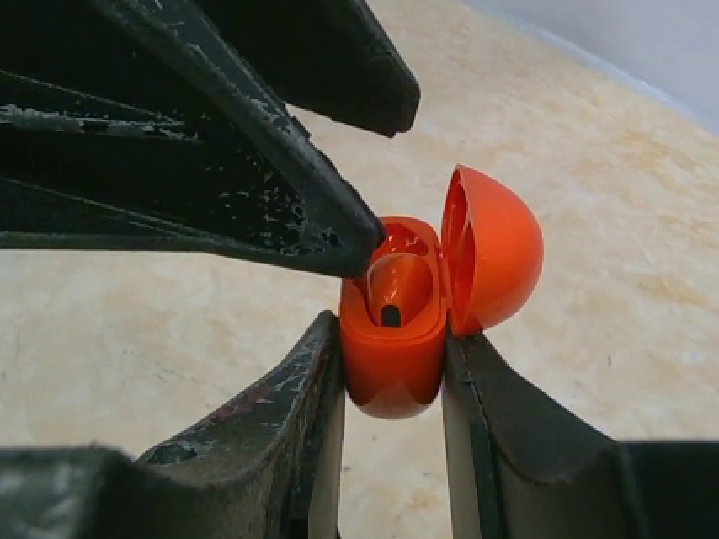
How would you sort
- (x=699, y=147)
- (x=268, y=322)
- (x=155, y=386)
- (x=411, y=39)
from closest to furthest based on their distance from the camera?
(x=155, y=386) < (x=268, y=322) < (x=699, y=147) < (x=411, y=39)

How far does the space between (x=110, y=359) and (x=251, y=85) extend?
31.3 cm

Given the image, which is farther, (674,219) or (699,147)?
(699,147)

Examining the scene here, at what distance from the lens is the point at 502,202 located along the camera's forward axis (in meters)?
0.127

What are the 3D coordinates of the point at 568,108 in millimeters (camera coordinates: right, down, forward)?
(210, -162, 642)

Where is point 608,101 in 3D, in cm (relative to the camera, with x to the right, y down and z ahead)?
(26.1, -17.5, 66.2)

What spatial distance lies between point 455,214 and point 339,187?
42 millimetres

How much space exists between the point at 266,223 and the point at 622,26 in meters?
0.712

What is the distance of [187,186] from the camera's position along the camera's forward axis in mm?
106

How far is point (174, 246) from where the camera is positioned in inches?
4.55

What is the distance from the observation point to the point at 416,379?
0.402 feet

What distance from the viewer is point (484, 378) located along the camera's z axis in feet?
0.338

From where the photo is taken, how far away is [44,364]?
0.369 m

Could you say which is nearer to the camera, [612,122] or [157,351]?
[157,351]

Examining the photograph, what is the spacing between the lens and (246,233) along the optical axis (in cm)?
11.2

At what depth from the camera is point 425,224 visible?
15.1 cm

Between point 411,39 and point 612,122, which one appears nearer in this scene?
point 612,122

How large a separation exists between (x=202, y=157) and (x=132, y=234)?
2.2 centimetres

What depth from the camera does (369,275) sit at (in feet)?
0.426

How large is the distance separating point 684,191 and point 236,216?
529 millimetres

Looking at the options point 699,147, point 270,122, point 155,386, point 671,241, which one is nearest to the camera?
point 270,122

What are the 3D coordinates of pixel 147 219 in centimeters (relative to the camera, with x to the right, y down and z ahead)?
(-3.5, -0.8, 11.3)
